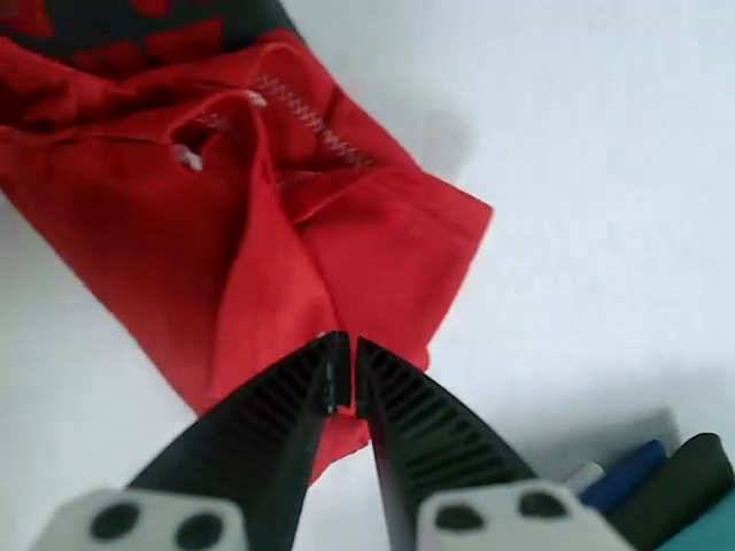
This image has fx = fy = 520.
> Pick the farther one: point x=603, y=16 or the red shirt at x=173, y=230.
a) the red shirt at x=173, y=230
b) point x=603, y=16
b)
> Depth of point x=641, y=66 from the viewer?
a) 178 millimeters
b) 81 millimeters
a)
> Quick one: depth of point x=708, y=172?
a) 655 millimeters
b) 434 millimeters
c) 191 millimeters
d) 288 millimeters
c)
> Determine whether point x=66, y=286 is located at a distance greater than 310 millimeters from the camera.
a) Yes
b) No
b)
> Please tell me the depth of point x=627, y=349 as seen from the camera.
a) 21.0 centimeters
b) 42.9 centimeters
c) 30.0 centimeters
a)
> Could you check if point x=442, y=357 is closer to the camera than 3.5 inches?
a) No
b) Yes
a)
